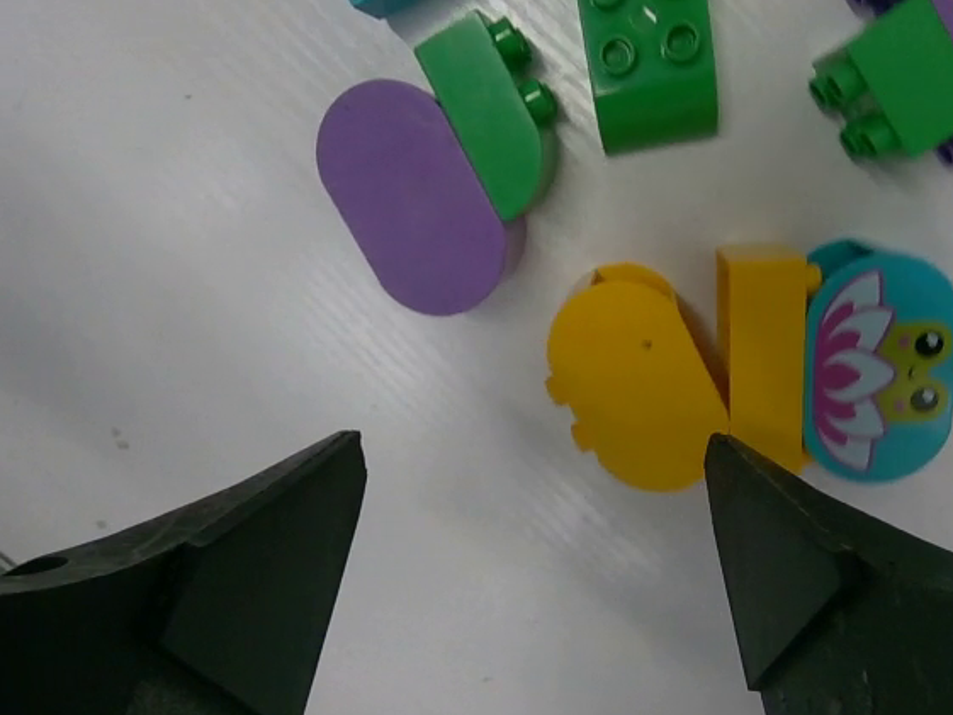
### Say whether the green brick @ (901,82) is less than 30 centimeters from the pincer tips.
yes

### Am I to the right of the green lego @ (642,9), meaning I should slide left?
no

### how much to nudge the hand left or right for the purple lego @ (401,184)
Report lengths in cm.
3.5 centimeters to the left

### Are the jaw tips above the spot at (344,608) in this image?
yes

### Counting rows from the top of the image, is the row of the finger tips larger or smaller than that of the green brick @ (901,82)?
larger

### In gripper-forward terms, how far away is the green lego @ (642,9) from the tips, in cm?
9.0 centimeters

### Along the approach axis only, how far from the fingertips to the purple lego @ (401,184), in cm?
6.3 centimeters

